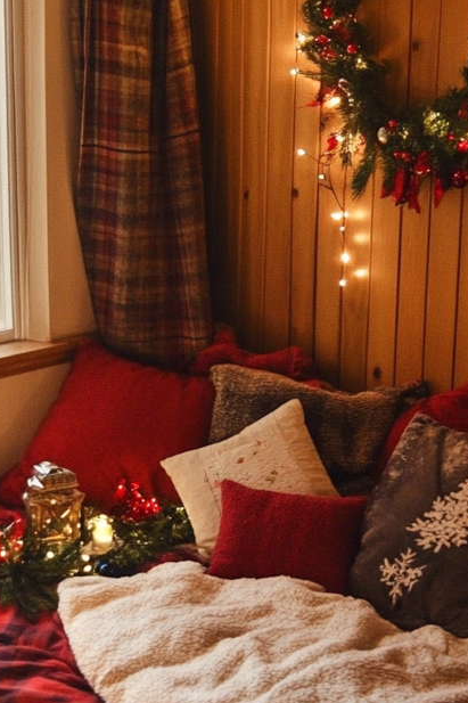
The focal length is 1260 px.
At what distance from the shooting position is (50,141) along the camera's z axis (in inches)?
140

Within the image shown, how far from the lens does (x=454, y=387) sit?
131 inches

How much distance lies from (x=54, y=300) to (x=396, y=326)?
3.26 ft

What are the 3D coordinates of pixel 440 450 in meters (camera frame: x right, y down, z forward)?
(0.48, 0.23, 2.98)

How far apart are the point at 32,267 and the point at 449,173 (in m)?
1.24

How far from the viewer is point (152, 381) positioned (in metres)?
3.49

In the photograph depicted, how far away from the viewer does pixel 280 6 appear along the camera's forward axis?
3540mm

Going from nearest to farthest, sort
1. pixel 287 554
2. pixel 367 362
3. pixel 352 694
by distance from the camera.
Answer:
pixel 352 694, pixel 287 554, pixel 367 362

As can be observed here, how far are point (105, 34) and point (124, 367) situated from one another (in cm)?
93

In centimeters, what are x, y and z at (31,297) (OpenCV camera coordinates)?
(-60, -16, 367)

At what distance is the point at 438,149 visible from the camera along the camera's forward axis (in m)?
3.18

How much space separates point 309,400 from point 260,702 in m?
1.07

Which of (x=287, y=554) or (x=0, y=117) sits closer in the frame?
(x=287, y=554)

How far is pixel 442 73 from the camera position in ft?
10.5

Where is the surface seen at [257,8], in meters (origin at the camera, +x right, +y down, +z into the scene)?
(0.07, -0.99, 3.60)

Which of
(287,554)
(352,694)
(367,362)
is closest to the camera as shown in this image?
(352,694)

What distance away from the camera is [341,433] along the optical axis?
3.26 metres

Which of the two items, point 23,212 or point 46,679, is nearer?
point 46,679

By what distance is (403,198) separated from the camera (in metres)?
3.27

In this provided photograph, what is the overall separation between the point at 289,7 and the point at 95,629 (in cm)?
183

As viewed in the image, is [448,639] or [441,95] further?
[441,95]

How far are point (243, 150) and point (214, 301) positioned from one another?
0.48m

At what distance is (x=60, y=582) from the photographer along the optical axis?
291 centimetres
